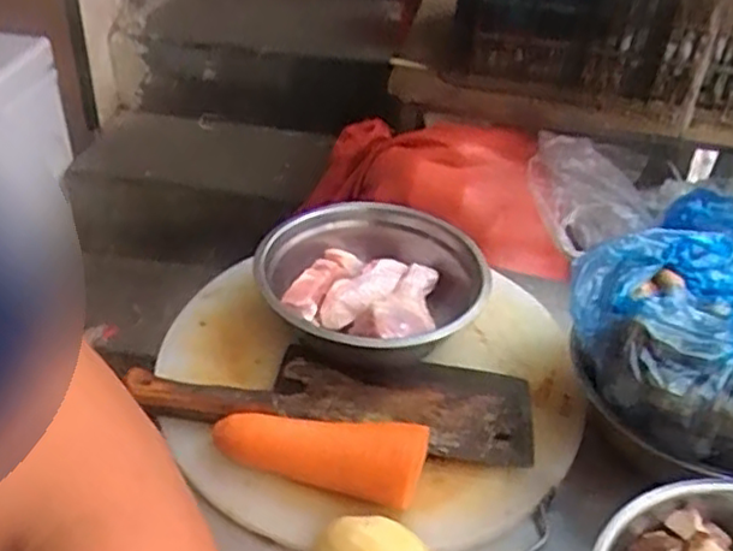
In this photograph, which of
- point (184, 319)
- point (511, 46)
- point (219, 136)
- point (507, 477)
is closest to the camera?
point (507, 477)

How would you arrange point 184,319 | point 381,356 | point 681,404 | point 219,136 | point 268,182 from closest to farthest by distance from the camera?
point 681,404 → point 381,356 → point 184,319 → point 268,182 → point 219,136

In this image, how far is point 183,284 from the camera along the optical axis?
1.479 meters

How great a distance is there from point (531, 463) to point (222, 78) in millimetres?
1264

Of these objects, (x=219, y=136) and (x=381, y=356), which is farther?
(x=219, y=136)

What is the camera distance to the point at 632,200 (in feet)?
3.512

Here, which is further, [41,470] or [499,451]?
[499,451]

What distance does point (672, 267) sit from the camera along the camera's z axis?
62.4 centimetres

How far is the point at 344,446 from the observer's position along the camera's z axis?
55.9 centimetres

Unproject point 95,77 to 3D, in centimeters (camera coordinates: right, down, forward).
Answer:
(-55.1, -40.2, 157.5)

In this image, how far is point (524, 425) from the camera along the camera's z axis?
25.18 inches

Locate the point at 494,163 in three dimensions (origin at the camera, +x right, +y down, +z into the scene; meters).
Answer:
(0.183, -0.161, 1.111)

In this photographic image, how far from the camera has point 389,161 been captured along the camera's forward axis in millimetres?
1139

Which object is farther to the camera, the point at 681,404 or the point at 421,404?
the point at 421,404

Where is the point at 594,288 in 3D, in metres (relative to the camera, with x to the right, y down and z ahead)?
(0.185, 0.010, 0.629)

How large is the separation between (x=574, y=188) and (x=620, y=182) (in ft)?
0.212

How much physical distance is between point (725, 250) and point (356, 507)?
36.4 cm

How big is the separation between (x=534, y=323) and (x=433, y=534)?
0.839 feet

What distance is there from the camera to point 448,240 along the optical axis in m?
0.744

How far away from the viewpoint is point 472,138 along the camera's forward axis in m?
1.155

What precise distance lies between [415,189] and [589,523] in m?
0.624

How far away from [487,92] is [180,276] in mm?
682

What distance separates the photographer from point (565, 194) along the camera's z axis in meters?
1.010
